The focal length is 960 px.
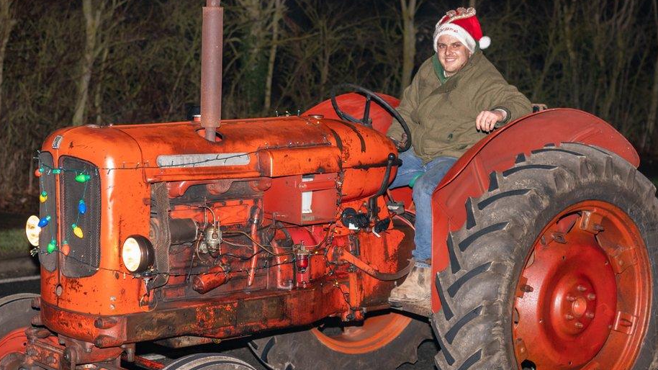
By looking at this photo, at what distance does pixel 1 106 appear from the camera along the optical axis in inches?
465

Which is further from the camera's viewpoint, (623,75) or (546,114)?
(623,75)

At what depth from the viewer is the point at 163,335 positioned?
14.1ft

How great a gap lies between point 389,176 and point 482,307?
3.31 feet

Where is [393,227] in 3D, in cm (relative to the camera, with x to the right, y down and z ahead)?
(36, 24, 540)

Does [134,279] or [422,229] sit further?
[422,229]

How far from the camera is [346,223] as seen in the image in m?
5.06

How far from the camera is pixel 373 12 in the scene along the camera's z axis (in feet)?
63.6

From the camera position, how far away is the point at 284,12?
13.8 m

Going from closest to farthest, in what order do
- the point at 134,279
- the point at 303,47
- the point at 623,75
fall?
the point at 134,279
the point at 303,47
the point at 623,75

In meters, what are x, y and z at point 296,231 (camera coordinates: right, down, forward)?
(-0.17, 0.24, 4.89)

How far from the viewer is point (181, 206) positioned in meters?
4.42

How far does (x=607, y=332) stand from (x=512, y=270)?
0.96m

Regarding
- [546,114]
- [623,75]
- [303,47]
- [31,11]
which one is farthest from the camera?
[623,75]

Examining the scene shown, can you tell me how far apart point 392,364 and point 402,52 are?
1056cm

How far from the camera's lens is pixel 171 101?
13.1m

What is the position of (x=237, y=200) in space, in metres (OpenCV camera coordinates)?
(-0.44, 0.07, 4.61)

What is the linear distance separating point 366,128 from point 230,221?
998 mm

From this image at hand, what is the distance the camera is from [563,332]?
4931 mm

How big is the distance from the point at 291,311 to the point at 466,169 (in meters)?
1.19

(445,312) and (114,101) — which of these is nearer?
(445,312)

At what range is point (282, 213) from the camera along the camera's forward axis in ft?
15.5

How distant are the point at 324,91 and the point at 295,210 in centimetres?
1007
